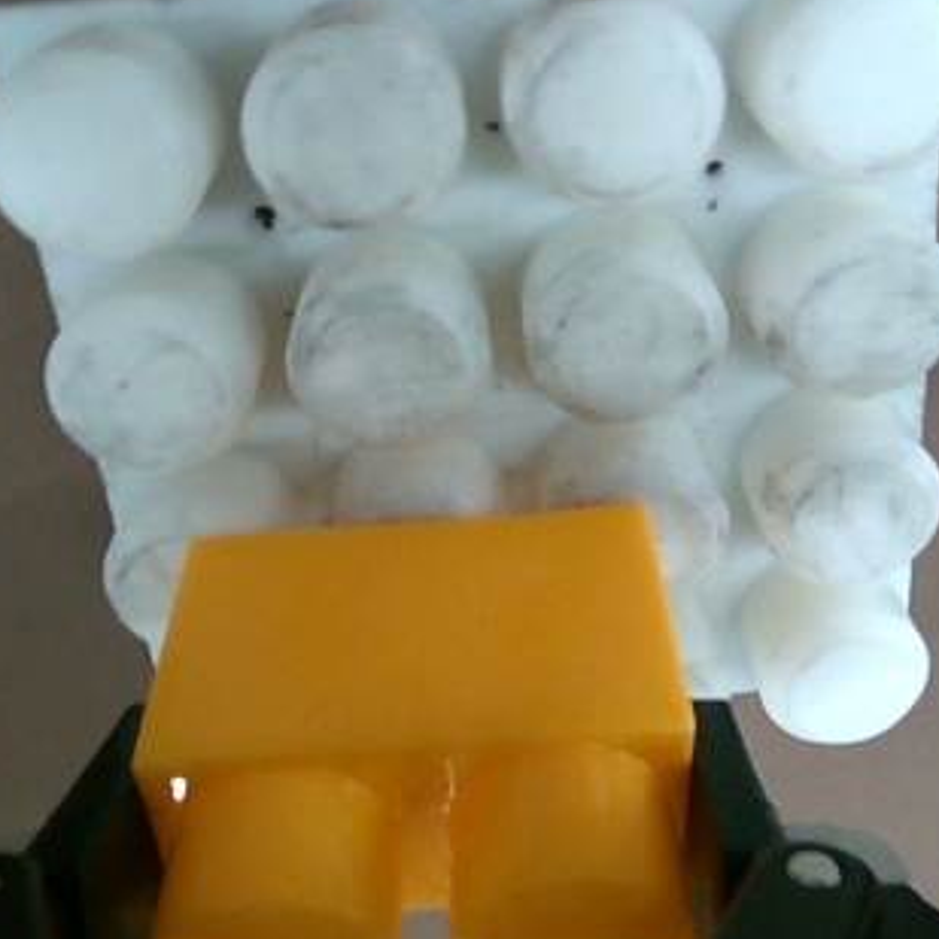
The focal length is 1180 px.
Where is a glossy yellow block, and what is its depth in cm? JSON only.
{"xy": [408, 715], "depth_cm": 13.2}
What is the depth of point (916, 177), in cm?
15.3
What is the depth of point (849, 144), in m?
0.138
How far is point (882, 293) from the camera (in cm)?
14.4
